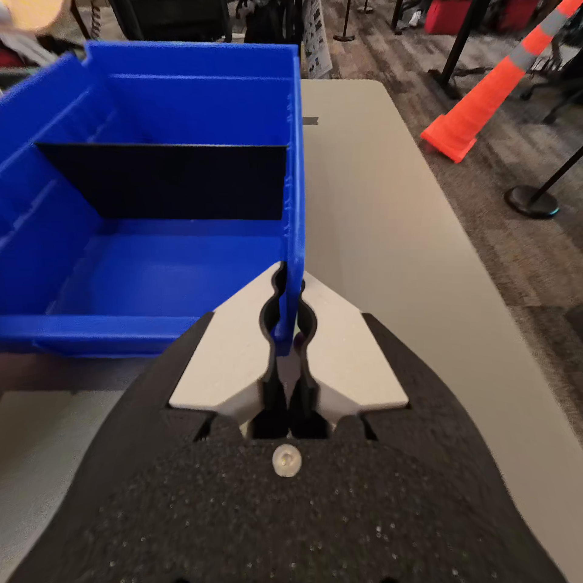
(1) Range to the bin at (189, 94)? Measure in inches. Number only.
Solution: 10.6
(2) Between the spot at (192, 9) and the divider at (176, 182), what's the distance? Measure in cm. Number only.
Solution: 170.7
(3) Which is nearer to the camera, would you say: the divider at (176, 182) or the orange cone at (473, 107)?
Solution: divider
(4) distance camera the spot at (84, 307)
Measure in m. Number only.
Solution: 0.198
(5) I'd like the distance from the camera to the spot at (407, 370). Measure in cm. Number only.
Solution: 7.3
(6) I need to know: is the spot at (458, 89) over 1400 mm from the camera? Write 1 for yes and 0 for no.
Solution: 1
